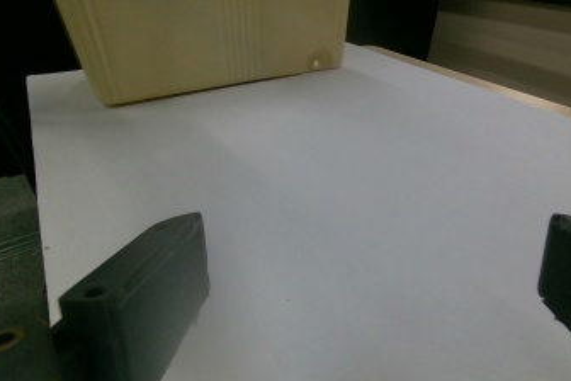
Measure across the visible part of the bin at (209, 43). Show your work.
Physical span ≈ 32.6 cm
Edges: (77, 53), (342, 53)
Apparent span = 342 - 77 = 265 px
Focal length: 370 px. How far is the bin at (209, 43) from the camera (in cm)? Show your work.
Distance = focal length · physical span / apparent span = 370 · 32.6 / 265 = 45.5 cm
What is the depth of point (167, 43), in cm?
40.0
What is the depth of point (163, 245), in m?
0.076
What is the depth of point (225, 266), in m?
0.217
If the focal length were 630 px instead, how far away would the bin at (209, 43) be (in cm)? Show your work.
Distance = focal length · physical span / apparent span = 630 · 32.6 / 265 = 77.5 cm
